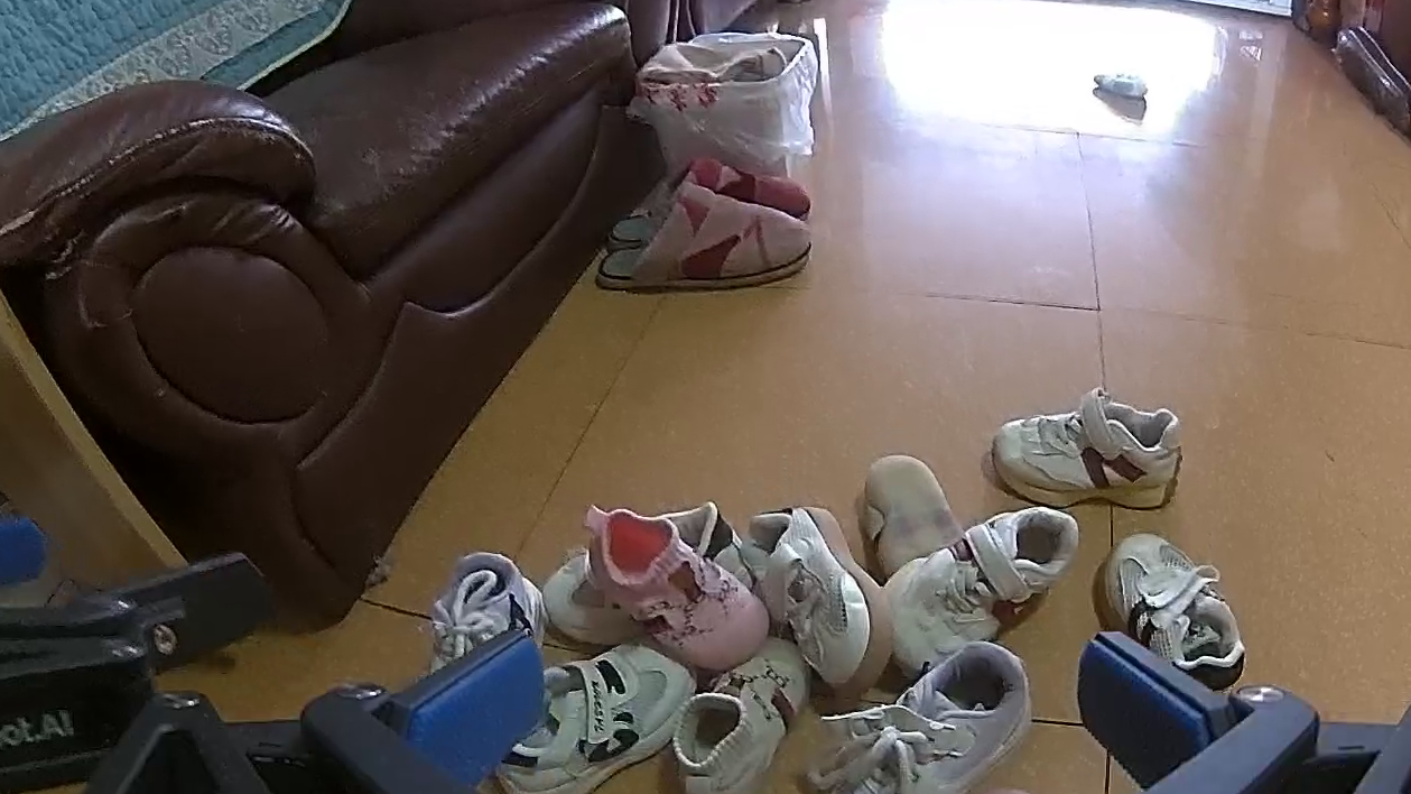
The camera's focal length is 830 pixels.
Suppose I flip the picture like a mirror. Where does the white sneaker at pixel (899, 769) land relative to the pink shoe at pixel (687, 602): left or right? left
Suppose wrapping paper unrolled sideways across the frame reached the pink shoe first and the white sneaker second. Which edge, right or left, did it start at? left
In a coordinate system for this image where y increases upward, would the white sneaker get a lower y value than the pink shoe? yes
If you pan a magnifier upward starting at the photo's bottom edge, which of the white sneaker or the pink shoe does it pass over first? the white sneaker
